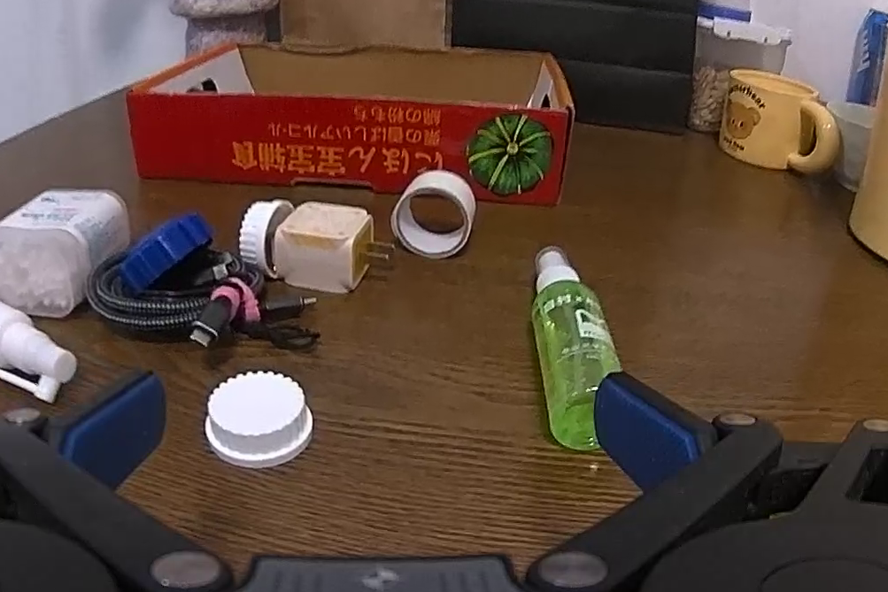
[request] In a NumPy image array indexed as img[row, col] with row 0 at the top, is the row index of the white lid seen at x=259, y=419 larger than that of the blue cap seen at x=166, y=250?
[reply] Yes.
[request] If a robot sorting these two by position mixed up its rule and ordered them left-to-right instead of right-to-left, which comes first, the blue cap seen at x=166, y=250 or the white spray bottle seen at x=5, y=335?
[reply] The white spray bottle.
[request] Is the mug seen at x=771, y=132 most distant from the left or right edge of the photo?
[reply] Left.
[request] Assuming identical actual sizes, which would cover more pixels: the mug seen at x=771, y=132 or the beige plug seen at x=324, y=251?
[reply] The beige plug.
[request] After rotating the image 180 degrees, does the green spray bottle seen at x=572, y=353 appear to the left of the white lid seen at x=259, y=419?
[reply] Yes.
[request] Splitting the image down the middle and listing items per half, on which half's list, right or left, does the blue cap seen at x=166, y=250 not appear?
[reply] Right.
